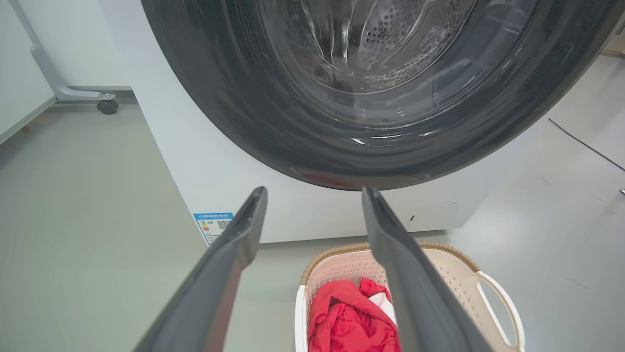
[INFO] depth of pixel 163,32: 8.6 in
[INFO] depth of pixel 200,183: 15.1 in
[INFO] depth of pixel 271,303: 18.2 in
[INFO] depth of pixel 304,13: 10.2 in
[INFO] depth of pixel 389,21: 11.1 in
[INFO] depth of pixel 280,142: 12.3 in
